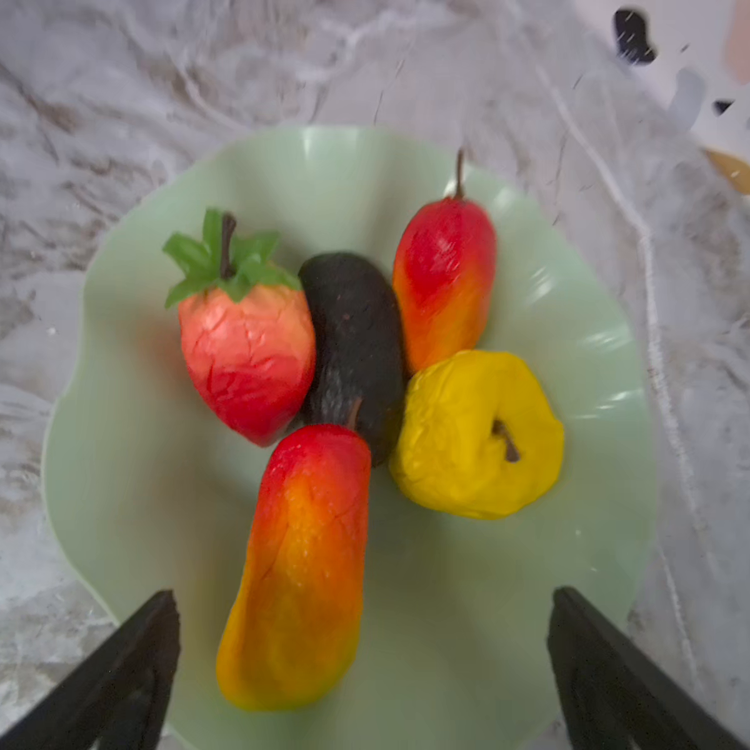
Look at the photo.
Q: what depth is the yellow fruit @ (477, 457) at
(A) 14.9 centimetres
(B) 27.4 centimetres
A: (A)
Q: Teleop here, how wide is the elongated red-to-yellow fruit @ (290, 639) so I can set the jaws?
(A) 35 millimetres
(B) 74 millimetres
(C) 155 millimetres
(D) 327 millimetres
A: (A)
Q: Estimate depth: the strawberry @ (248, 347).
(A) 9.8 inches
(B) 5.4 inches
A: (B)
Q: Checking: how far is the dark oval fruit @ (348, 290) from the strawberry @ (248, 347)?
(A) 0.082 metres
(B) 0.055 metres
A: (B)
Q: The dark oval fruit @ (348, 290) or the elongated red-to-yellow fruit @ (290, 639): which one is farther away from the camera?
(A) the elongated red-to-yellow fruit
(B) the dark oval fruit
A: (B)
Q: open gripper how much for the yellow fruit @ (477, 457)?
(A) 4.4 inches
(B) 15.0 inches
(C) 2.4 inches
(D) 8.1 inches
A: (C)
